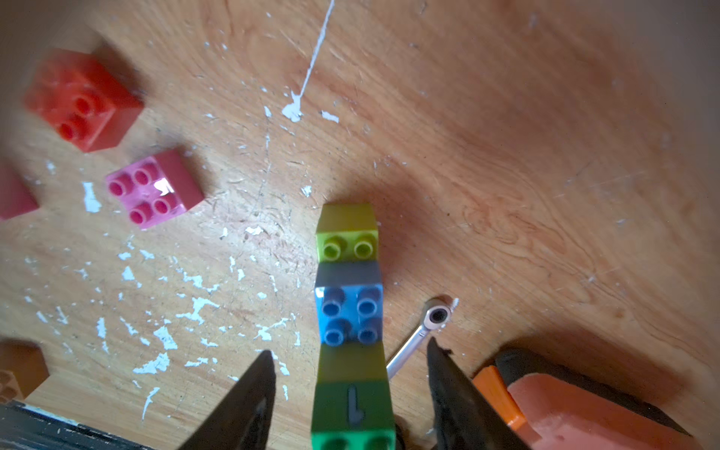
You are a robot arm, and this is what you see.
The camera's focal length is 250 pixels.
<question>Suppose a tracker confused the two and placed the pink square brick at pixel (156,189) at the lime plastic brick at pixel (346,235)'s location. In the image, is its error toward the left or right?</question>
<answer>right</answer>
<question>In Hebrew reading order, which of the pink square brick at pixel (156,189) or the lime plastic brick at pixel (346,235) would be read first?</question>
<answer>the lime plastic brick</answer>
